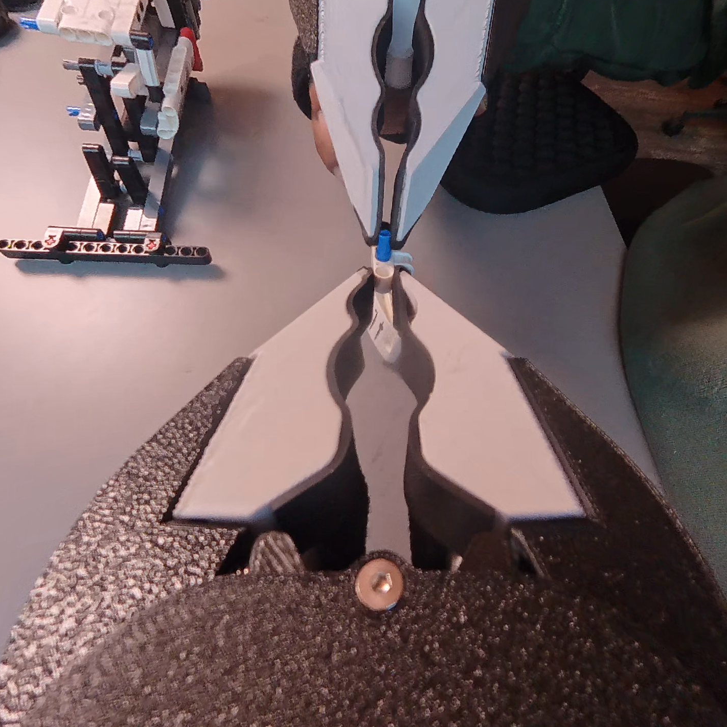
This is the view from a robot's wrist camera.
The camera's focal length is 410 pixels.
- camera depth of the spot at x=389, y=310: 0.20 m
- distance from camera to the spot at x=447, y=501: 0.07 m
- farther item, the spot at x=723, y=219 vs the spot at x=702, y=36: the spot at x=702, y=36
- estimated depth of the spot at x=113, y=384: 0.21 m
- depth diff the spot at x=705, y=502 - the spot at x=325, y=338: 0.08 m
- 3D dist the spot at x=702, y=36 to the spot at x=705, y=502: 0.32 m
- distance from the spot at x=447, y=501 to the spot at x=723, y=219: 0.27 m
